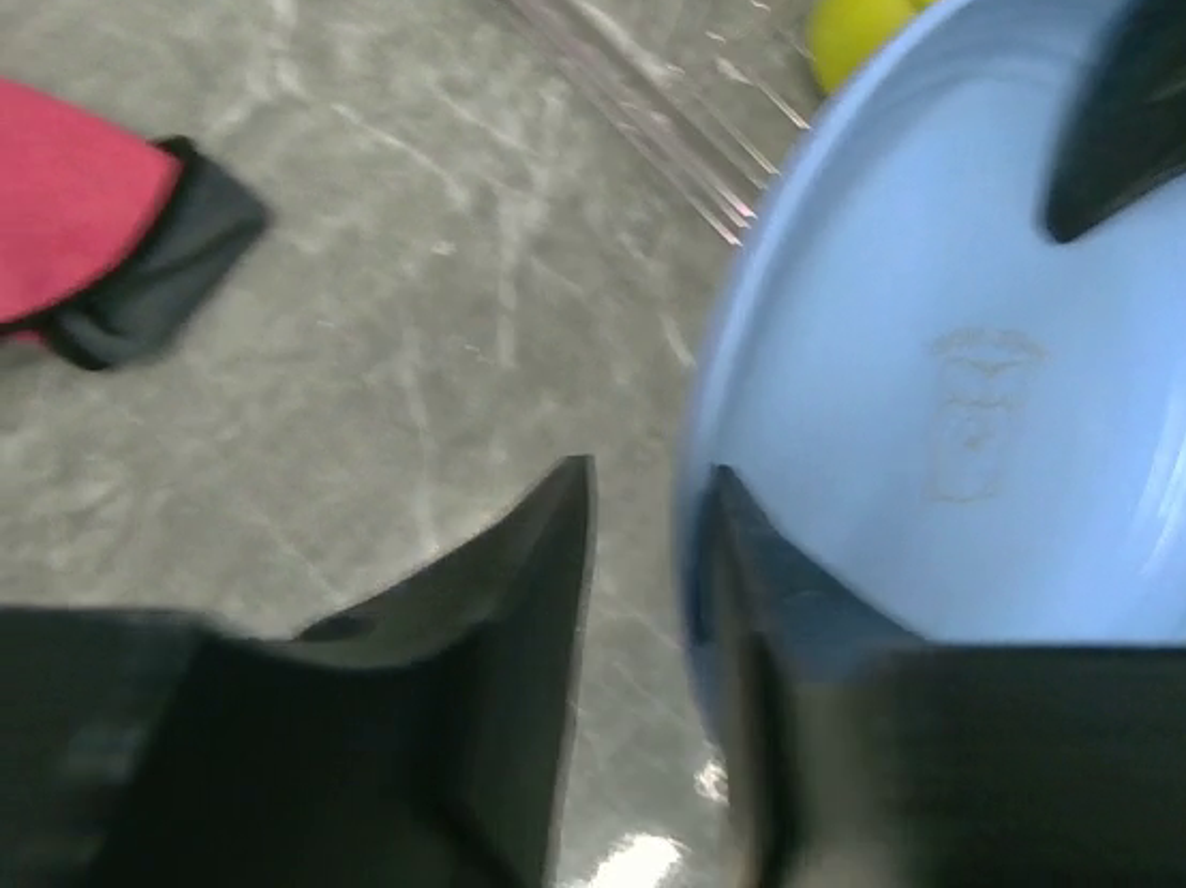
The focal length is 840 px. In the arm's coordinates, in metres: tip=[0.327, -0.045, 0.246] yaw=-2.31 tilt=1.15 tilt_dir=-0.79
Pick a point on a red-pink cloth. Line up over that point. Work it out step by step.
Red-pink cloth: pixel (82, 182)
Where the gripper would land: (615, 557)
Gap right in the image ≈ -0.237 m
Gap up in the image ≈ 0.152 m
Image right, in the arm's axes = (cos(yaw), sin(yaw)) = (cos(-2.31), sin(-2.31)) = (-0.674, -0.739)
Image up, in the arm's axes = (-sin(yaw), cos(yaw)) = (0.739, -0.674)
Move = gap right × image right + gap up × image up = -0.237 × (-0.674, -0.739) + 0.152 × (0.739, -0.674) = (0.272, 0.073) m
Goal = tip + move = (0.327, -0.045) + (0.272, 0.073) = (0.599, 0.028) m
Length of the move = √(0.272² + 0.073²) = 0.282 m
Already lined up (within 0.02 m)? 0.282 ≥ 0.02, so no
